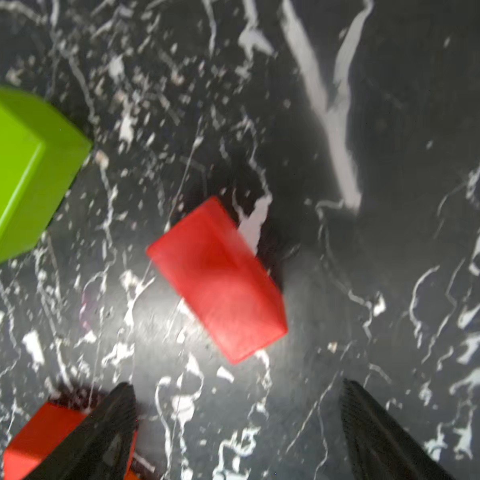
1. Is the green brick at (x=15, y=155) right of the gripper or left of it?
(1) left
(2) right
(1)
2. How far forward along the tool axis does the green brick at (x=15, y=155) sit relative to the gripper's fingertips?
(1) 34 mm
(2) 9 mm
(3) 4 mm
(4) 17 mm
(1)
